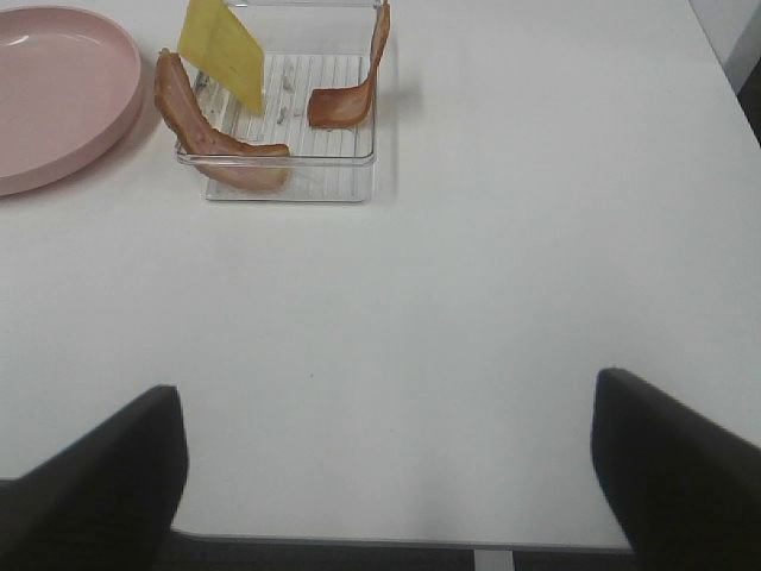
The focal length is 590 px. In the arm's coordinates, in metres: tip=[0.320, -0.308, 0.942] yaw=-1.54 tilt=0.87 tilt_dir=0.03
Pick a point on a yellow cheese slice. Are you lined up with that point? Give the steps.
Yellow cheese slice: pixel (218, 44)
Where the gripper would land, going straight down: (368, 524)
Error right in the picture ≈ -0.115 m
Error up in the picture ≈ 0.334 m
Picture right, in the arm's axes = (cos(yaw), sin(yaw)) = (cos(-1.54), sin(-1.54)) = (0.031, -1.000)
Picture up, in the arm's axes = (-sin(yaw), cos(yaw)) = (1.000, 0.031)
Move = error right × picture right + error up × picture up = -0.115 × (0.031, -1.000) + 0.334 × (1.000, 0.031) = (0.330, 0.125) m
Target = tip + move = (0.320, -0.308) + (0.330, 0.125) = (0.650, -0.183) m
Distance to move = √(0.330² + 0.125²) = 0.353 m
Lined up (within 0.02 m)? 0.353 ≥ 0.02, so no
